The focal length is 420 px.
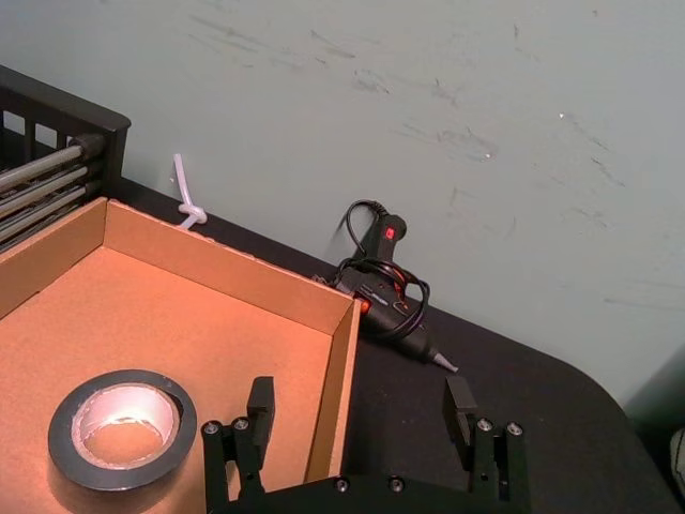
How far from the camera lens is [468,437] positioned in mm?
154

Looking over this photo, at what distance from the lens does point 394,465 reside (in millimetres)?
255

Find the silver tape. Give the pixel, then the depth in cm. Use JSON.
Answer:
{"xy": [118, 482], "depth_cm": 17.0}

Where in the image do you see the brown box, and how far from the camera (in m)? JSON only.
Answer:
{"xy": [214, 321], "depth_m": 0.294}

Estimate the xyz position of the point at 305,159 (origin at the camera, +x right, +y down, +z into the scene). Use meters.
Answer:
(-0.035, -0.092, 0.374)

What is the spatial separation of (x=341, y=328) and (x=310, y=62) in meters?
0.212

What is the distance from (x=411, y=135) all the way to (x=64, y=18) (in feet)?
1.001

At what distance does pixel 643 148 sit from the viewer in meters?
0.334

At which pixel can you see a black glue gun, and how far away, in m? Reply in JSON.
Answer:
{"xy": [385, 288], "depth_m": 0.339}

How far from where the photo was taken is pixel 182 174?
0.391 m

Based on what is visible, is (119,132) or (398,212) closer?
(119,132)

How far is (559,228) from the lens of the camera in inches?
14.72

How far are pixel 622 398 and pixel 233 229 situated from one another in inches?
17.68

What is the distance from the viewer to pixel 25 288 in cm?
24.1

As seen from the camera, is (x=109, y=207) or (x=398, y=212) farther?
(x=398, y=212)

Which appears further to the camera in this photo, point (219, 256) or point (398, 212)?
point (398, 212)

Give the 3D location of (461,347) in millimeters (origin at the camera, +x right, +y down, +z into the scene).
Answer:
(107, 77, 385)

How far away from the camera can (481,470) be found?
141mm

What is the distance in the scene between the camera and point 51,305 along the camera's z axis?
25.2 centimetres

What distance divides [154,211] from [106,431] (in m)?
0.218
